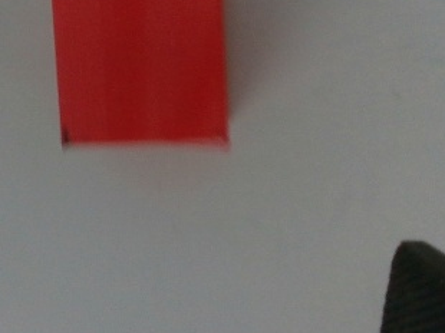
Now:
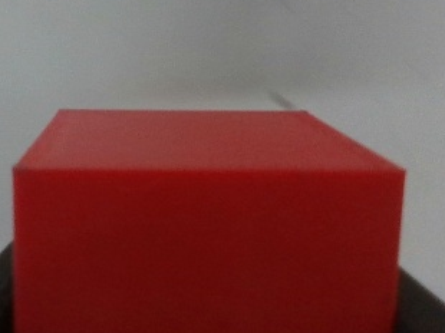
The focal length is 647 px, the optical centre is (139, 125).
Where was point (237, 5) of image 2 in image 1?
out of view
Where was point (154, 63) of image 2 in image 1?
out of view
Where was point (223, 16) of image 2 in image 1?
out of view
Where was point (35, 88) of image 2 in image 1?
out of view
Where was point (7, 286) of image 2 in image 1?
on the gripper
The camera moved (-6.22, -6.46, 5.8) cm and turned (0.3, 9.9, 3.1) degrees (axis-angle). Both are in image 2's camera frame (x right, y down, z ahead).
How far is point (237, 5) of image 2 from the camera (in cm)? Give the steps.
Same point in image 1: out of view, so can't triangulate
Depth ≈ 17.4 cm
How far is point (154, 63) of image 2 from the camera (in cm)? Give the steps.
Same point in image 1: out of view, so can't triangulate
Depth ≈ 17.4 cm
